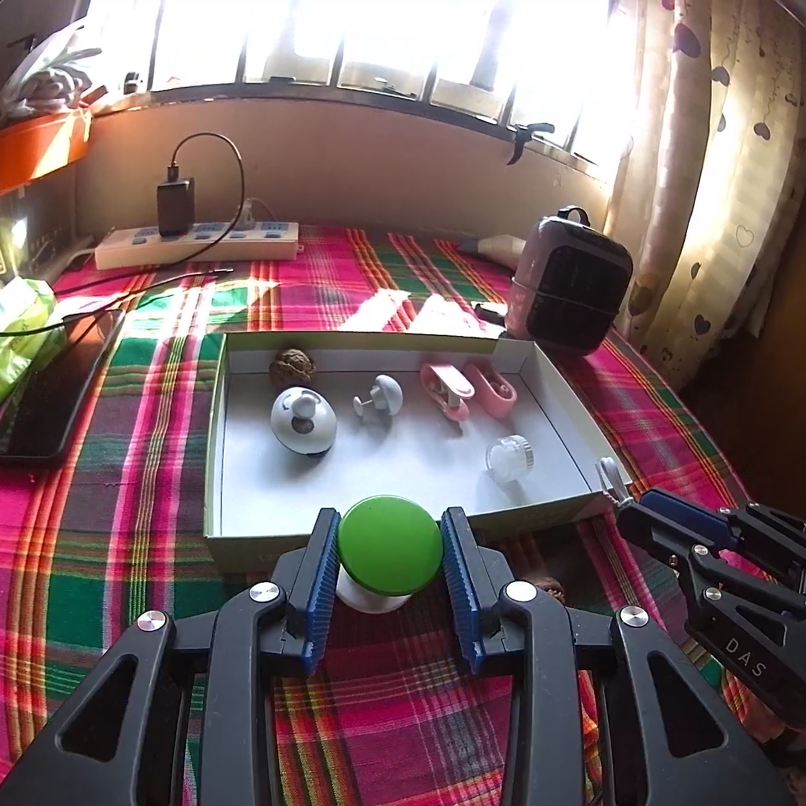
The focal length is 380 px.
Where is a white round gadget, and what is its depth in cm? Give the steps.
Location: (302, 418)
Opposite edges: (271, 411), (336, 431)
Span in pixels = √((336 − 271)² + (431 − 411)²) = 68 px
Actual span ≈ 3.9 cm
Distance from the camera = focal length × actual span / span in pixels = 380 × 3.9 / 68 = 21.8 cm
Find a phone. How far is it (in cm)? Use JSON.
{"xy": [65, 382], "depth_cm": 20.2}
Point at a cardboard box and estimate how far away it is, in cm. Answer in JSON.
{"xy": [265, 493], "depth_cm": 19.2}
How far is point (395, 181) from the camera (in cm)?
50.0
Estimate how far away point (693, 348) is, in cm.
72.0
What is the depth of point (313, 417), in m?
0.212
